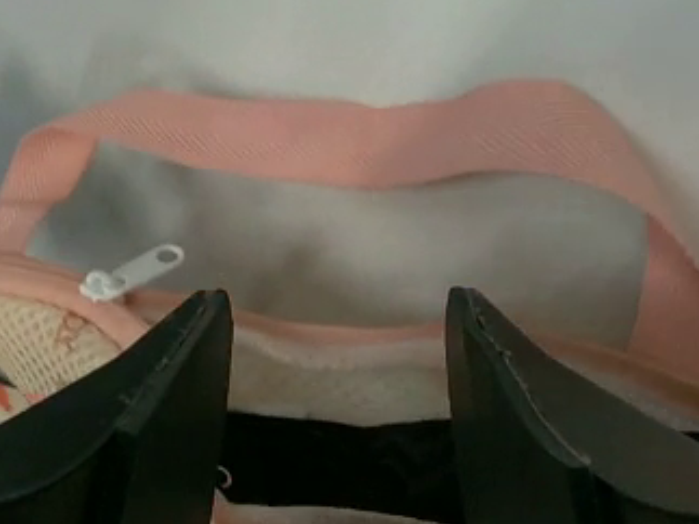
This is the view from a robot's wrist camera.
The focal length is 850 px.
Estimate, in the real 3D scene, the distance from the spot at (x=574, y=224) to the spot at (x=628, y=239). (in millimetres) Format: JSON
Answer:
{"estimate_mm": 12}
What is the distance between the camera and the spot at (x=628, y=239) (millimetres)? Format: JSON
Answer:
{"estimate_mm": 165}
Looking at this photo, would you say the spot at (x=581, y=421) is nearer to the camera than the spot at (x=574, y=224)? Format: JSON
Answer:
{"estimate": true}
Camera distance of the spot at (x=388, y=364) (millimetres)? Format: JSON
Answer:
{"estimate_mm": 181}
